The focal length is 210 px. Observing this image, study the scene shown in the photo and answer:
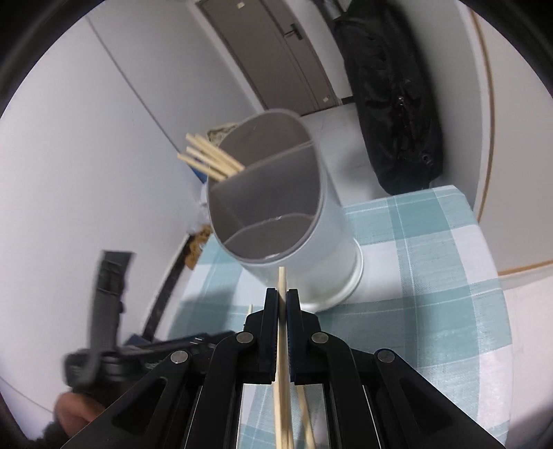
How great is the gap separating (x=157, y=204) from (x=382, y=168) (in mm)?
1156

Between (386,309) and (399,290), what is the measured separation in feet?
0.082

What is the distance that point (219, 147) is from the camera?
0.194 m

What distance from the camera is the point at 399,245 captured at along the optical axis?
22.3 cm

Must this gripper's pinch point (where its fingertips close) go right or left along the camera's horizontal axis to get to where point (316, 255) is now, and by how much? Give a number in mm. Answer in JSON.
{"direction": "right", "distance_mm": 24}

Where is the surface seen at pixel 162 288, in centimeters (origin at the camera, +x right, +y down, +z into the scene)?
(-67.3, 27.0, 103.5)

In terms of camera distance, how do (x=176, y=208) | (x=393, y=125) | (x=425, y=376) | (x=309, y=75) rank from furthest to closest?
(x=309, y=75), (x=176, y=208), (x=393, y=125), (x=425, y=376)

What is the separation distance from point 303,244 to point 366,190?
90.7 cm

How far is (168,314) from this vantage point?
0.981m

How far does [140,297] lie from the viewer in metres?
0.913

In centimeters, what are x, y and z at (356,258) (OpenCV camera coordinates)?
(7.8, 1.9, 21.6)

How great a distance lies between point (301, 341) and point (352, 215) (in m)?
0.238

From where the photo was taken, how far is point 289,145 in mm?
176

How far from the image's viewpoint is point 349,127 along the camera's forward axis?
148.7cm

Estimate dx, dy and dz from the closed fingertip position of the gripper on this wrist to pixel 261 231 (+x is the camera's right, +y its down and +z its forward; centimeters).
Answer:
(-1.8, -4.3, 4.1)

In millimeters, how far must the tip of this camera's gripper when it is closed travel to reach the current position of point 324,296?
82

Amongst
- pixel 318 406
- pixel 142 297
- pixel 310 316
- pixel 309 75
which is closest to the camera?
pixel 310 316

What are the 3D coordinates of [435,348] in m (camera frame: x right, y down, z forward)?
(0.134, 0.096, 0.134)

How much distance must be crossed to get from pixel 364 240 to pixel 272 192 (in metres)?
0.134

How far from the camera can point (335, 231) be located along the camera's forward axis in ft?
0.529

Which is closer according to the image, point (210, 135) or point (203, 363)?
point (203, 363)

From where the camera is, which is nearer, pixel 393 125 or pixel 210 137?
pixel 393 125

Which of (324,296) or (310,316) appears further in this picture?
(324,296)

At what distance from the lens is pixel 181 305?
1.057 ft

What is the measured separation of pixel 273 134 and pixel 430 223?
0.208 meters

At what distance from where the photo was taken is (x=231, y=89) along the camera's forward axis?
5.901 feet

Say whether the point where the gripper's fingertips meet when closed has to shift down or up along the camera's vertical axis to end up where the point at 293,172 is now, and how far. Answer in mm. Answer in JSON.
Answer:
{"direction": "up", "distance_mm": 92}
